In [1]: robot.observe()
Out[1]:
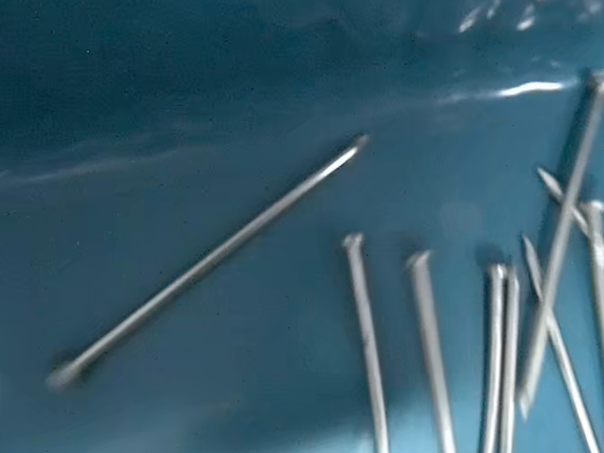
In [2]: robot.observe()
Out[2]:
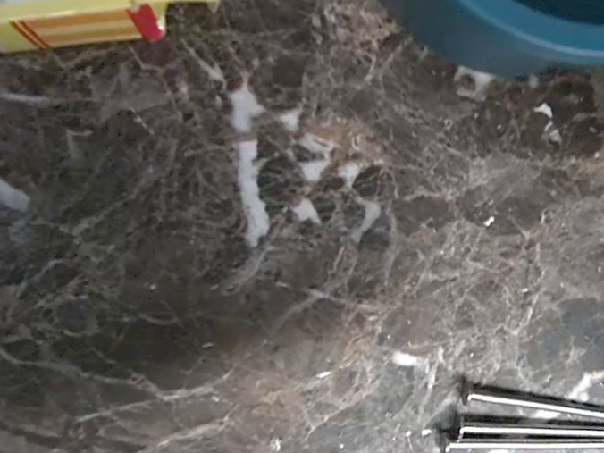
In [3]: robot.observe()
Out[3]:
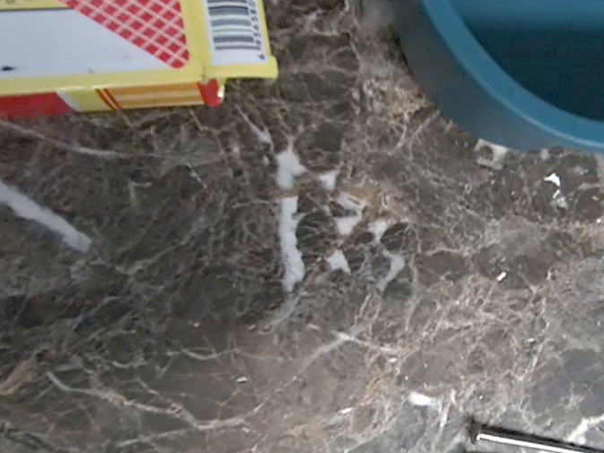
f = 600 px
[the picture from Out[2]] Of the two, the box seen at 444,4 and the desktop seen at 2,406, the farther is the desktop.
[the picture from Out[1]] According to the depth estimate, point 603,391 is thirteen centimetres from the camera.
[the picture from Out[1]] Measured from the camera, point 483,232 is thirteen centimetres away.
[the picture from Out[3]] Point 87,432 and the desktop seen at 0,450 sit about two centimetres from each other.
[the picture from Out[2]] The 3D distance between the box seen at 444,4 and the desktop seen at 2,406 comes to fourteen centimetres.
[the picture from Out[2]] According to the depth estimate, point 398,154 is seventeen centimetres from the camera.
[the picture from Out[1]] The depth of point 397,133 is thirteen centimetres.
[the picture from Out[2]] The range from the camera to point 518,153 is seventeen centimetres.
